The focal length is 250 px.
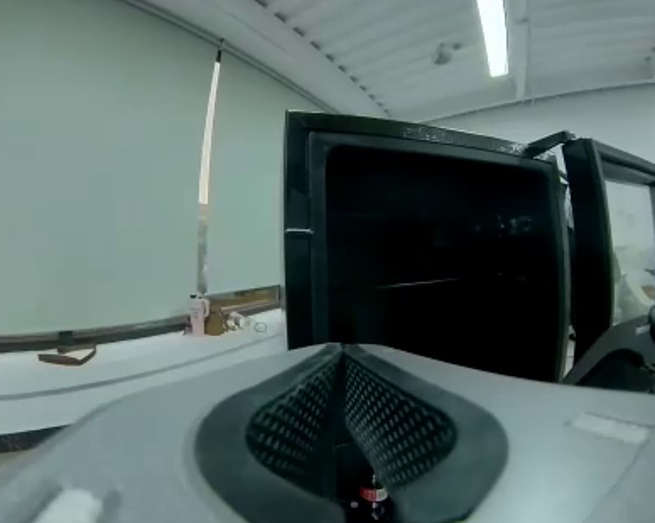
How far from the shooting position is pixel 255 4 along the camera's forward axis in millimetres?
1413

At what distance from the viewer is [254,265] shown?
2.030m

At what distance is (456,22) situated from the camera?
1532 mm

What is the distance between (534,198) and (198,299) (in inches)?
62.36

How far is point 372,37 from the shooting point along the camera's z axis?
6.120ft

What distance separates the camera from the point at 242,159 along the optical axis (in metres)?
1.872

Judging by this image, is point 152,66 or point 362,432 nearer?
point 362,432

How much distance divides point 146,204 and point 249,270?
2.977 feet

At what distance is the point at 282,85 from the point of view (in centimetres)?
214.3

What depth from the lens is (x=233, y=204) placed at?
6.044 ft

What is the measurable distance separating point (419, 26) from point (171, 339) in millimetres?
3162

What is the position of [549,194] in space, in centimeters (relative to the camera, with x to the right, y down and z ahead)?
(29.9, -7.9, 26.8)

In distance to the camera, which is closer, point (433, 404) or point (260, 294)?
point (433, 404)

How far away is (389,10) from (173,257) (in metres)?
2.603

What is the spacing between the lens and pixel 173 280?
1505 millimetres

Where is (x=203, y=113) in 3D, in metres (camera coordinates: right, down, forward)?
(-0.916, -1.047, 1.549)

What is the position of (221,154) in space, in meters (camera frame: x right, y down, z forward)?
(-0.800, -0.786, 1.717)

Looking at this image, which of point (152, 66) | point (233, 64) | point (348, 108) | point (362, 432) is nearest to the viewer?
point (362, 432)

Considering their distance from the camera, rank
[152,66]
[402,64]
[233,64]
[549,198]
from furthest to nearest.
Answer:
[402,64] → [233,64] → [152,66] → [549,198]

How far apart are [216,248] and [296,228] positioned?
5.692ft

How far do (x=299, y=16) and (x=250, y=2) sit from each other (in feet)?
1.492

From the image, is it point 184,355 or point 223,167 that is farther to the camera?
point 223,167

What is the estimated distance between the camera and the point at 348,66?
2.335 metres
